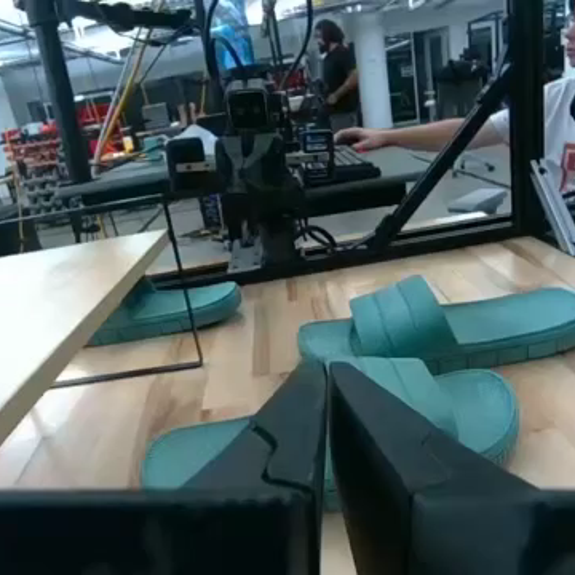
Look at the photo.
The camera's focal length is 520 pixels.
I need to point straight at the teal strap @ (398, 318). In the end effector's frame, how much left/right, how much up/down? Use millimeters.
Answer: Move 103 mm right and 135 mm down.
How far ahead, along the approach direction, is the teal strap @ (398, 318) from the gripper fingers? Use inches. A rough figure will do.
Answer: 14 in in the pointing direction.
